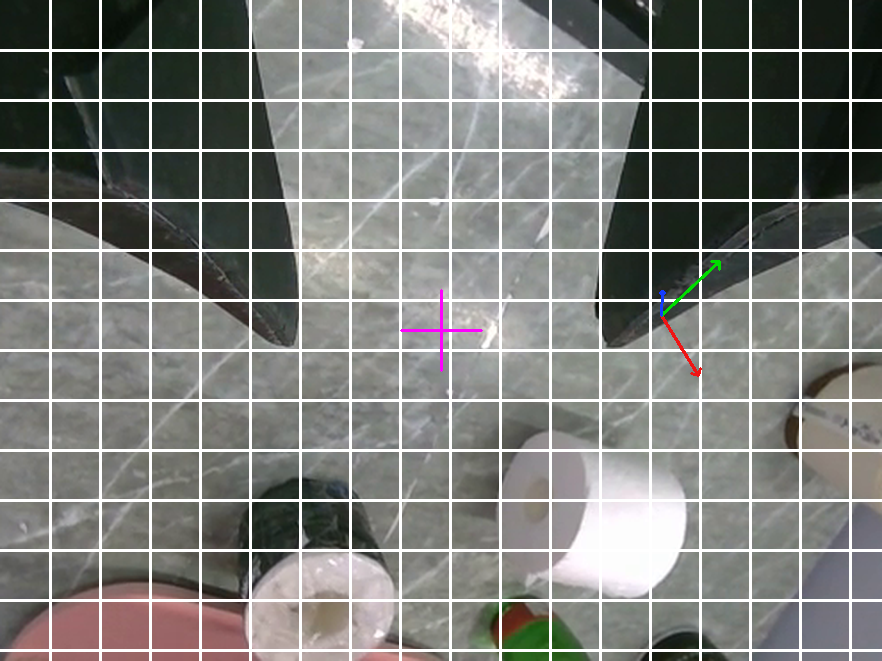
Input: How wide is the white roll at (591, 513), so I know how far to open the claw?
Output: 10.4cm
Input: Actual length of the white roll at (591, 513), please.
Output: 14.7cm
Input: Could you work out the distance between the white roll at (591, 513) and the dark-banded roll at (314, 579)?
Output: 19.4cm
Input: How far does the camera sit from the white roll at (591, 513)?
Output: 48.9cm
